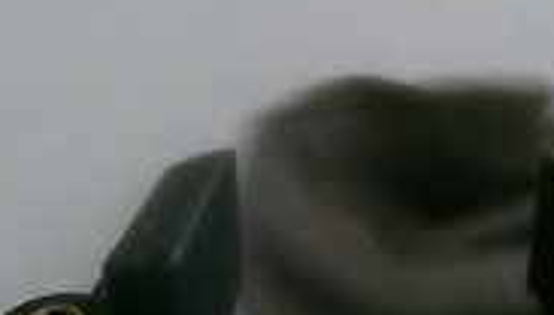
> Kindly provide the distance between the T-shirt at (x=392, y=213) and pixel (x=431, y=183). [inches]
about 1.1 inches
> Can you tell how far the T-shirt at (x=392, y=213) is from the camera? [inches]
about 9.8 inches
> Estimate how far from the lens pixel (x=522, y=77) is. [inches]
about 14.0 inches
